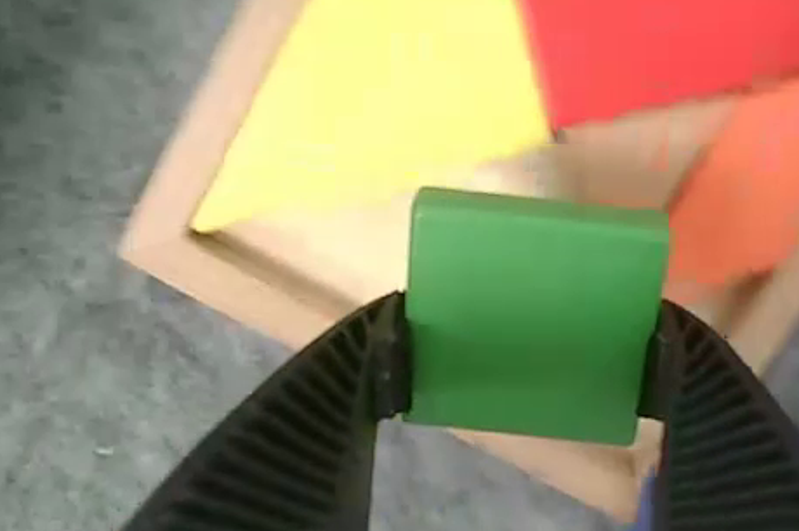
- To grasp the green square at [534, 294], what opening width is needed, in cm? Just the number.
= 3.7
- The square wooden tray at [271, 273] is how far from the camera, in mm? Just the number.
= 155
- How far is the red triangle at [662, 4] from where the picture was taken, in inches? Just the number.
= 5.7
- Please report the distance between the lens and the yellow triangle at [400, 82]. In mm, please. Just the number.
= 147
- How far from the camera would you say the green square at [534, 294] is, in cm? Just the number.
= 11.8
